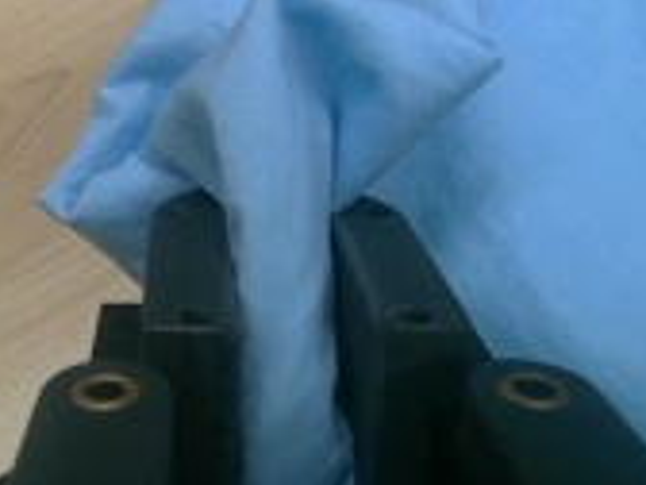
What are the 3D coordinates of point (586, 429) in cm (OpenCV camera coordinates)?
(2.0, 1.5, 7.0)

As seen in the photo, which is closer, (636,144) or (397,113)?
(397,113)

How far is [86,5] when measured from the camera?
29.2 centimetres

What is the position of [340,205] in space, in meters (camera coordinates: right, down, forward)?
(0.002, -0.004, 0.101)

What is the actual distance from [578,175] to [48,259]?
17.0 centimetres

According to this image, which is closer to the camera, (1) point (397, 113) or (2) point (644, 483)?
(2) point (644, 483)

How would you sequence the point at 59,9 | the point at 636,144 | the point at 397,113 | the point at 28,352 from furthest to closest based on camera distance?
the point at 59,9 > the point at 28,352 > the point at 636,144 > the point at 397,113

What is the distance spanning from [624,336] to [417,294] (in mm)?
50

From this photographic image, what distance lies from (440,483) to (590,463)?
0.061 feet

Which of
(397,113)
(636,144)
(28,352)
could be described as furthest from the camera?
(28,352)

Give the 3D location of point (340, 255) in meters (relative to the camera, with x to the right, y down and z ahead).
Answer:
(0.001, 0.001, 0.093)

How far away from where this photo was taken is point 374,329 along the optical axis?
0.080 m

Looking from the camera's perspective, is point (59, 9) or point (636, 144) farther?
point (59, 9)

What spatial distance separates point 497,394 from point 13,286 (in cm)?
20.3

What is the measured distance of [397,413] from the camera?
0.080 metres

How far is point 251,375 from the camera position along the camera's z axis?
0.287 feet

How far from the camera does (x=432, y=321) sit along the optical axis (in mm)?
80

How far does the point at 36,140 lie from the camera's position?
267mm

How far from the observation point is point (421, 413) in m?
0.080

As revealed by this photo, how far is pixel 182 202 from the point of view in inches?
4.19

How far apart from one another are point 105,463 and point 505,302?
7.5cm

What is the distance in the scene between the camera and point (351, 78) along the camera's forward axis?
96mm

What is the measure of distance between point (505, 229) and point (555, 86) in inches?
1.15
